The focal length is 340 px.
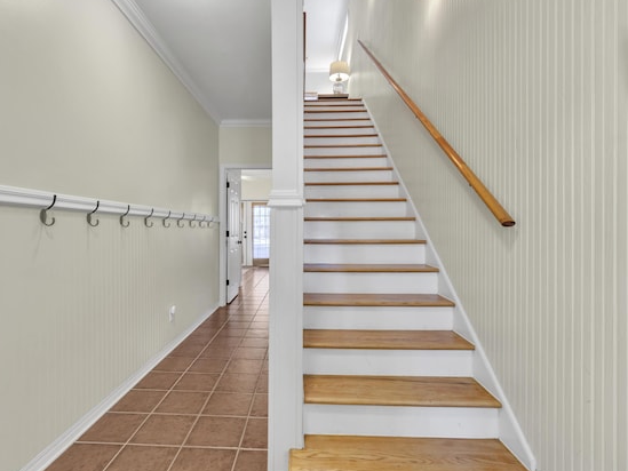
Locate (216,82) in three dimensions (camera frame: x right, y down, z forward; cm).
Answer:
(-103, -161, 355)

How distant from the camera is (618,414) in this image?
3.01 ft

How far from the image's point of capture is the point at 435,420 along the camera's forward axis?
1.45 meters

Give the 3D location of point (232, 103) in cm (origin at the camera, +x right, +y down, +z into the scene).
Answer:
(-100, -162, 412)

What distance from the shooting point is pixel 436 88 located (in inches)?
85.0

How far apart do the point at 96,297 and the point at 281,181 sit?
1391mm

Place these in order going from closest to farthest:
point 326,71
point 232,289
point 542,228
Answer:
point 542,228, point 232,289, point 326,71

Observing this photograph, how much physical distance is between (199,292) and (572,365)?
3.58 meters

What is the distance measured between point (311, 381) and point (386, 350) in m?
0.39

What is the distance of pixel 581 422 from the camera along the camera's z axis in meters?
1.04

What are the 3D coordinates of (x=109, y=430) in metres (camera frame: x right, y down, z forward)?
(-1.14, 1.09, 1.82)

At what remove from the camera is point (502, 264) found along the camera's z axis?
144 centimetres

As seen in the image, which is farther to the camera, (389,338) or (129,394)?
(129,394)

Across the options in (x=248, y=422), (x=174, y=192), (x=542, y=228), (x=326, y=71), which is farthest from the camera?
(x=326, y=71)

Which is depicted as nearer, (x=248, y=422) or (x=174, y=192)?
(x=248, y=422)

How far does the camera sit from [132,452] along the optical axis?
5.40 ft

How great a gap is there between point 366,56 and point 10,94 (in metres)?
3.96

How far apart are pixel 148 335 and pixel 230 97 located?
9.11 feet

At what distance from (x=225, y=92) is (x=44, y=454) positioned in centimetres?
349

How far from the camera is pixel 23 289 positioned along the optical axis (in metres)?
1.43

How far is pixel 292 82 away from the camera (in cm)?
145

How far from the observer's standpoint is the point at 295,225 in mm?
1419

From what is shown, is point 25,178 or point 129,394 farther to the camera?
point 129,394
